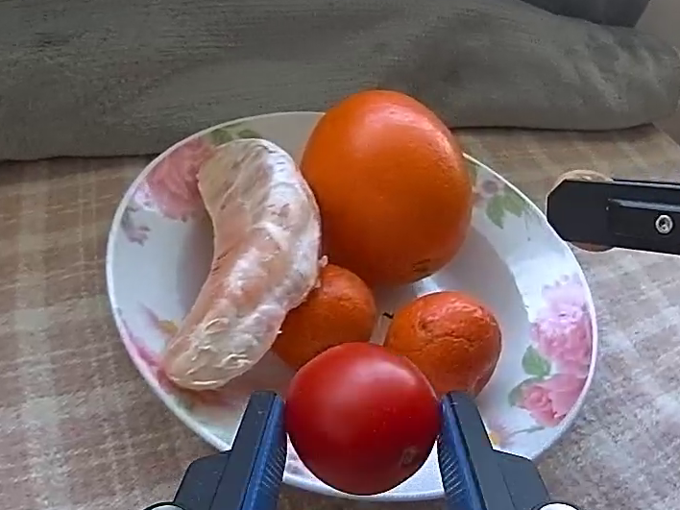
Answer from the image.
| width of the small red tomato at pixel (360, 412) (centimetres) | 2.9 |
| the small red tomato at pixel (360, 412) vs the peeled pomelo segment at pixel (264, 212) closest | small red tomato |
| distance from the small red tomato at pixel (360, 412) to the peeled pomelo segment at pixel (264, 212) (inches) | 3.3 |
